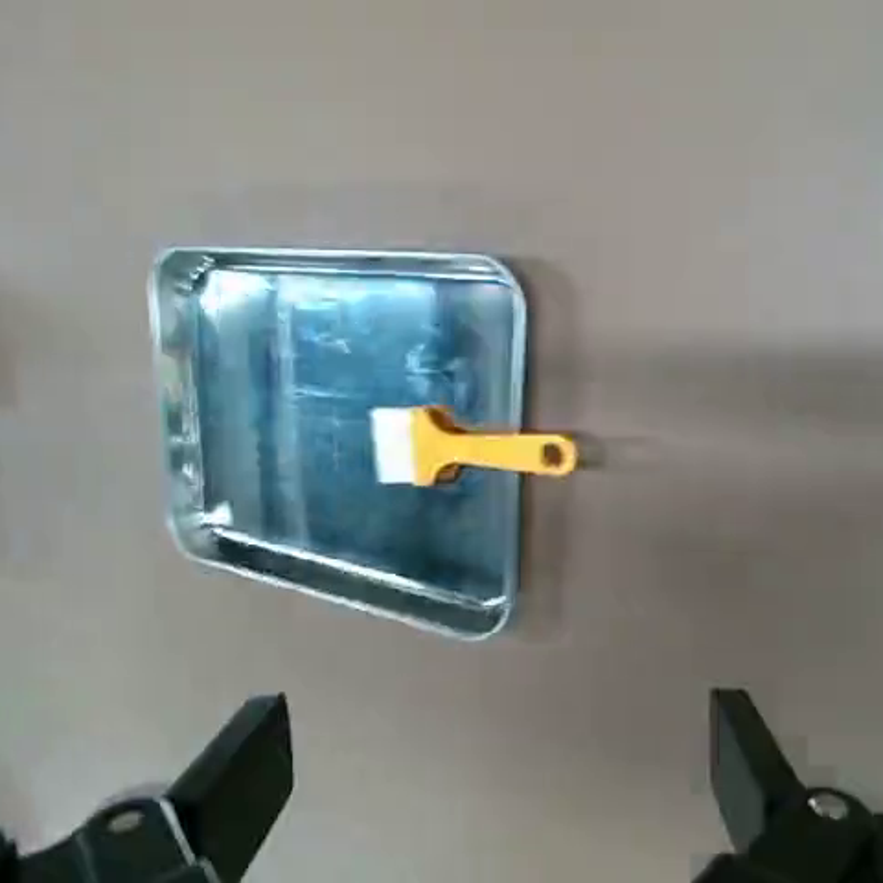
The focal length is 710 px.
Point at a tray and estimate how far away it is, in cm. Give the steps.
Position in the image: (278, 344)
Edges: (329, 598), (339, 250)
Size in pixels = sqrt((339 - 329)**2 + (598 - 250)**2) = 348 px
Real size ~ 20.6 cm
Distance from the camera = focal length * real size / size in pixels = 710 * 20.6 / 348 = 42.0 cm
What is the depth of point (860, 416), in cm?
30.4
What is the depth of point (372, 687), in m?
0.456
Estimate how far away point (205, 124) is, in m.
0.436
